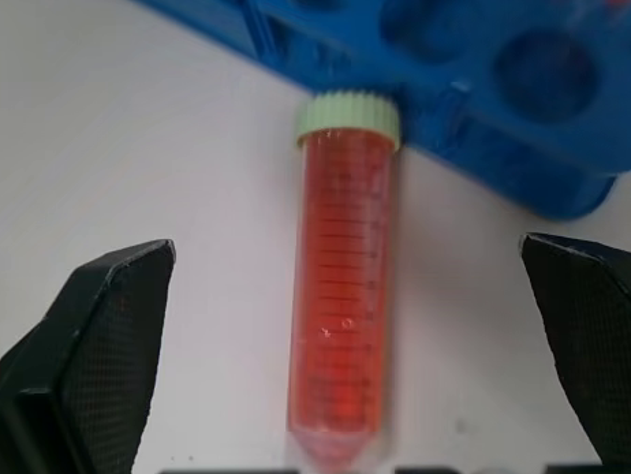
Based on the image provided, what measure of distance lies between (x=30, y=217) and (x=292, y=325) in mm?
107

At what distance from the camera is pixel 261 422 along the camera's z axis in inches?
6.90

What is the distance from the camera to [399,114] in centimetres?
17.4

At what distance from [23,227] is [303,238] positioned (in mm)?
106

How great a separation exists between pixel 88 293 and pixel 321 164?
0.107 metres

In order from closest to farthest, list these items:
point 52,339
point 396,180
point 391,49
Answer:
point 52,339 → point 391,49 → point 396,180

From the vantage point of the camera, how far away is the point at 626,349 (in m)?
0.073

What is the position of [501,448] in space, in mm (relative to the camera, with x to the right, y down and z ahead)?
(58, 66, 168)

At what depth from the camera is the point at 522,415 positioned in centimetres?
16.9

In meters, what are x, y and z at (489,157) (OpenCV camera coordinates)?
(0.054, -0.025, 0.168)

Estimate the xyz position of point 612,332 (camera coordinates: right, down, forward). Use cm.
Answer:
(4.2, 1.3, 7.6)

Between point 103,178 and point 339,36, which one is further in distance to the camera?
point 103,178

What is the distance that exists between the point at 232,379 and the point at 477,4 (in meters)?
0.136

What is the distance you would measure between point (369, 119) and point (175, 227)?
78 mm

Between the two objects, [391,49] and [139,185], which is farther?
[139,185]

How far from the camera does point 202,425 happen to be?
0.578 feet

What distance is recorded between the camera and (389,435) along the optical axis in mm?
172

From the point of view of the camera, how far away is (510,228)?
0.596ft

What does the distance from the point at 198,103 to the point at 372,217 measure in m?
0.081

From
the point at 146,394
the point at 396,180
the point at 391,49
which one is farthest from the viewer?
the point at 396,180

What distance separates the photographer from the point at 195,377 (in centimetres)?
17.9

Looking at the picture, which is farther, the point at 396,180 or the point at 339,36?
the point at 396,180

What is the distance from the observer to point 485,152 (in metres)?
0.167
